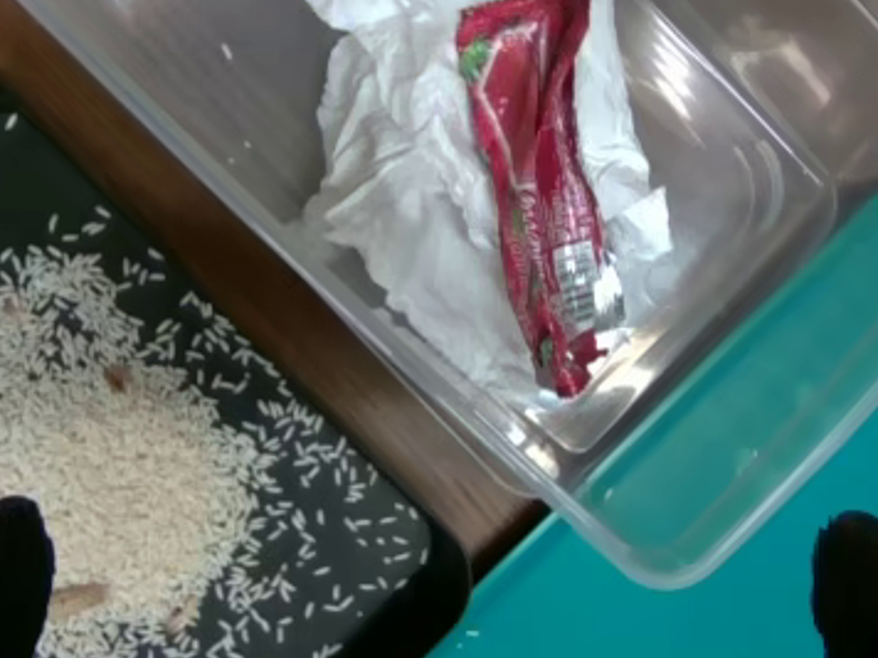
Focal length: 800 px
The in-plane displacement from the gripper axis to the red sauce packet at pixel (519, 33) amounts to 0.028 meters to the right and 0.022 meters up.
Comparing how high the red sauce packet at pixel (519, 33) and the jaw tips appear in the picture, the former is higher.
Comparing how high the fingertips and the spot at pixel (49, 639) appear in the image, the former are higher.
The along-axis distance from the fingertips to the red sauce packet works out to 0.209 meters.
